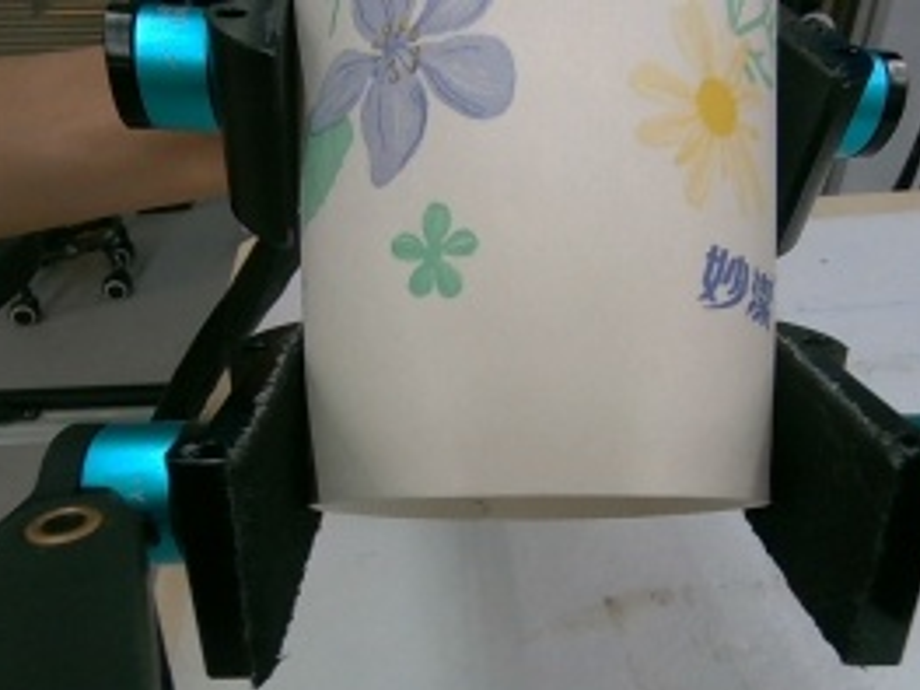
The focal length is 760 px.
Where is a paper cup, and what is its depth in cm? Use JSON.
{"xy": [543, 138], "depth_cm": 7.6}
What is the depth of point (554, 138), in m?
0.076
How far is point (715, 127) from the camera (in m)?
0.080
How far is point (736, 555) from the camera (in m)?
0.269
